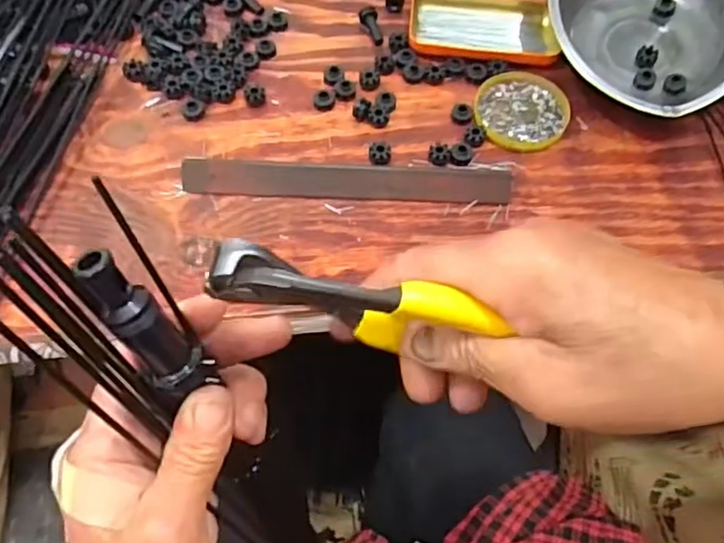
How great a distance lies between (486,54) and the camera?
1.976 feet

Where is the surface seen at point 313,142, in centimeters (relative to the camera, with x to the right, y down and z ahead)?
(-4.2, -11.3, 55.3)

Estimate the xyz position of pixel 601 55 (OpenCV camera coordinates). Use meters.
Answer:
(0.236, -0.213, 0.607)

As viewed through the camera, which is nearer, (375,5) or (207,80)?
(207,80)

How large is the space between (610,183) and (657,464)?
53.6cm

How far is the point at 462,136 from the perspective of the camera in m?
0.555

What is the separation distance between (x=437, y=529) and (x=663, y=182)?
0.371m

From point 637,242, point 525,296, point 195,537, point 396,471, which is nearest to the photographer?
point 525,296

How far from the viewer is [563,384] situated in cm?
19.5

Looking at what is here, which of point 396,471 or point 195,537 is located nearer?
point 195,537

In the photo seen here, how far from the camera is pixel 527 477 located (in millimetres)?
545

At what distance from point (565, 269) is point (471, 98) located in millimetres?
419

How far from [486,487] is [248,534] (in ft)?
2.143

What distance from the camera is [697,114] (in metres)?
0.570

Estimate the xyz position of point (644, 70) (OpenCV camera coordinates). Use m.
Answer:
(0.266, -0.190, 0.579)

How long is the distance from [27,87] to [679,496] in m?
0.848

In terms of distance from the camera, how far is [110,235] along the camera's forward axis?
508 millimetres

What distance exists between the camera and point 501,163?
539 millimetres

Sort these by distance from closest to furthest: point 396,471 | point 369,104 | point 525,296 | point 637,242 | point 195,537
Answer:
point 525,296 < point 195,537 < point 637,242 < point 369,104 < point 396,471

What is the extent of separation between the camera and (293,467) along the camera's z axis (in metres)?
1.087

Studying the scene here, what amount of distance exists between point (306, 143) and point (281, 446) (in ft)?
2.249

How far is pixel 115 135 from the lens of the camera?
0.557 metres

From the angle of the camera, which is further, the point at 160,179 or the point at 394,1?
the point at 394,1
